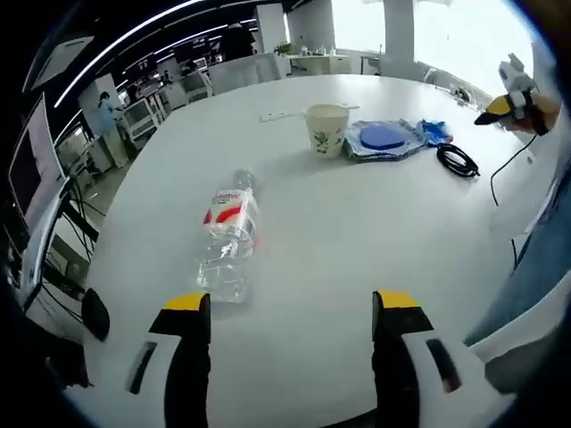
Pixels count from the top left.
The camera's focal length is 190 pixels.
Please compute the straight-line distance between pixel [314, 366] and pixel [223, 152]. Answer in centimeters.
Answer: approximately 40.0 centimeters
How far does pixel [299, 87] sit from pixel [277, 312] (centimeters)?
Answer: approximately 80.2 centimeters
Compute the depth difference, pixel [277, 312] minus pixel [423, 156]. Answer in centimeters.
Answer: approximately -13.7 centimeters
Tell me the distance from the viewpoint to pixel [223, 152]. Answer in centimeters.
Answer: approximately 37.1 centimeters
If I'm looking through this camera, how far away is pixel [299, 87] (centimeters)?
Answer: approximately 66.9 centimeters
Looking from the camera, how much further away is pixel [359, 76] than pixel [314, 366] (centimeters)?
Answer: approximately 73.1 centimeters
